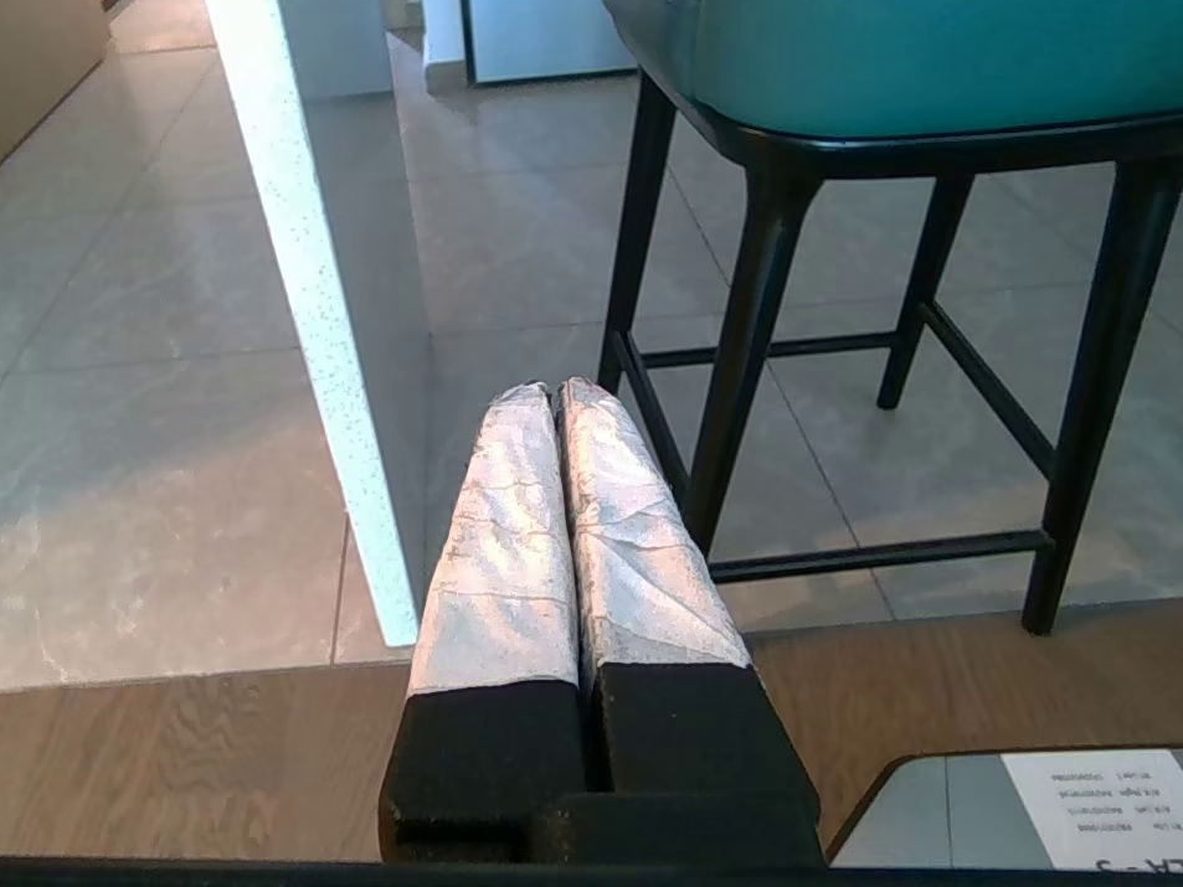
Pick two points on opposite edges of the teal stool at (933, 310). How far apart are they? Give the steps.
Physical size: about 49.9 cm
Opposite edges: (608, 306), (1143, 313)
Apparent size = sqrt((1143 - 608)^2 + (313 - 306)^2) = 535 px
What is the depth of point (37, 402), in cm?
128.2
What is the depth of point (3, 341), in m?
1.423
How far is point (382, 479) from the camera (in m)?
0.714
